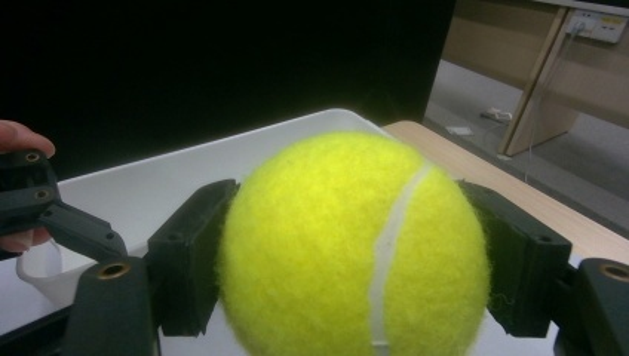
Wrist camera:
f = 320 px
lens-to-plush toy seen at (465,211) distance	Not found
bin pixel	(223,159)
tennis ball (x, y)	(356,245)
